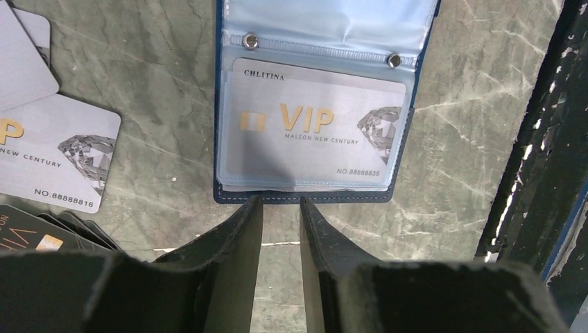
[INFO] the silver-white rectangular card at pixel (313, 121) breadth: 0.06 metres.
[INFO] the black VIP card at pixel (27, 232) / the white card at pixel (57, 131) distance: 0.05 metres.
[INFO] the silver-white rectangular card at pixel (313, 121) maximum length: 0.09 metres.
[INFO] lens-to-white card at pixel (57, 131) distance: 0.13 metres.
